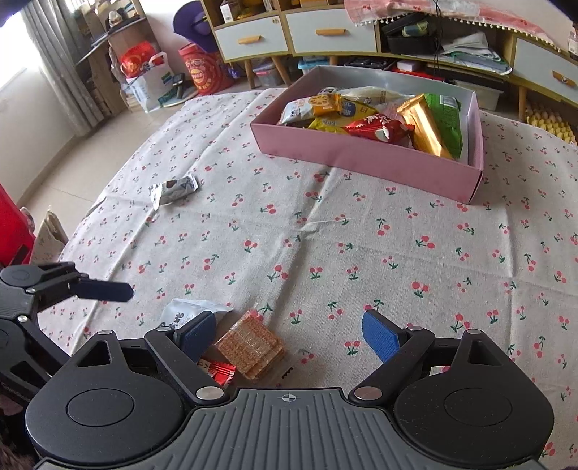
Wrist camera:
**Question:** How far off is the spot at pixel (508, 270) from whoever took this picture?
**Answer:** 6.8 in.

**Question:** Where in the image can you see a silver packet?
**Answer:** (173, 190)

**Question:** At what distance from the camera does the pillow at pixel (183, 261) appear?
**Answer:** Not in the image.

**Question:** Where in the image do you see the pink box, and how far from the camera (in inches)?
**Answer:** (361, 155), 9.6 in

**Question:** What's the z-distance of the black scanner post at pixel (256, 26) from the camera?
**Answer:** Not in the image.

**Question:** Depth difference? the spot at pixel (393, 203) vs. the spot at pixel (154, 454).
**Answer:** 8.0 in.

